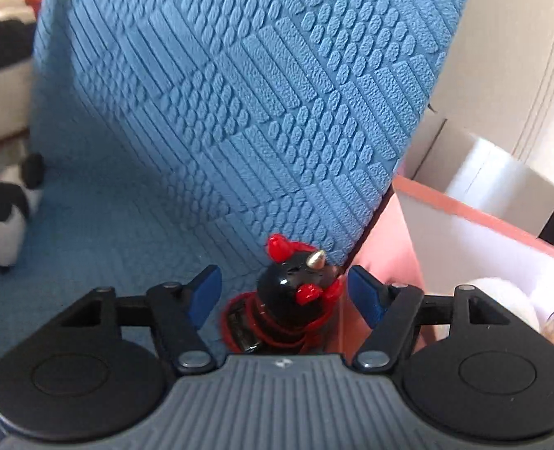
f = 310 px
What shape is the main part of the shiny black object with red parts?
Round, like a ball
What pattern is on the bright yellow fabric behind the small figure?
The fabric is blue, not yellow; it has raised patches of lines and scale-like shapes.
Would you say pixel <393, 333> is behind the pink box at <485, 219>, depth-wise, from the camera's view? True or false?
False.
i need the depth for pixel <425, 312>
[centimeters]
Approximately 8.6 centimeters.
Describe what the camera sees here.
Two black gripper fingers reach in from the bottom of the view, with a shiny black and red figure on a blue surface beyond them. Textured blue fabric rises behind it, and a pink box with a pale inside stands on the right. Part of a black and white object shows at the left edge.
